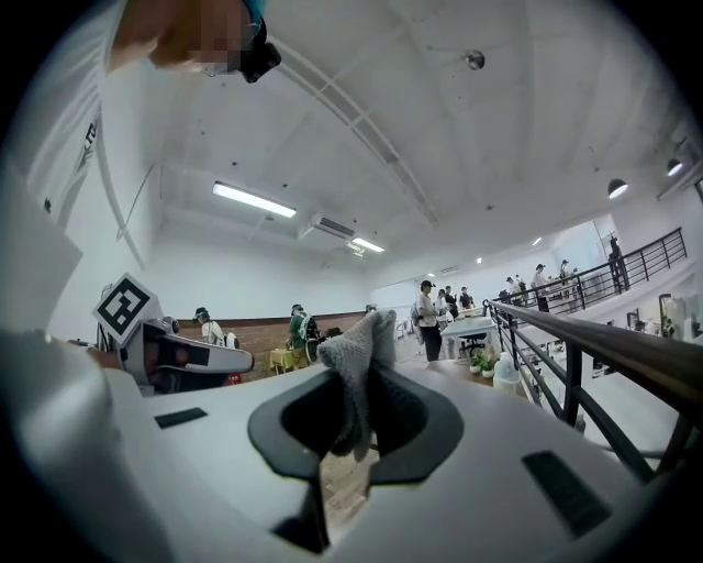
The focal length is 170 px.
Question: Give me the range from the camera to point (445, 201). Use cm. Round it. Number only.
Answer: 346

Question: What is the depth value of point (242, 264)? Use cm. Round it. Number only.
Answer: 284

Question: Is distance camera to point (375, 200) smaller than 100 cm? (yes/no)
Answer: no

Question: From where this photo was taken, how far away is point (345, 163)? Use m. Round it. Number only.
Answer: 2.24

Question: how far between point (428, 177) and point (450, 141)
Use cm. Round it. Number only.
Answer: 81

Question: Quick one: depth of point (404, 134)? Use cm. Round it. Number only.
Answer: 191

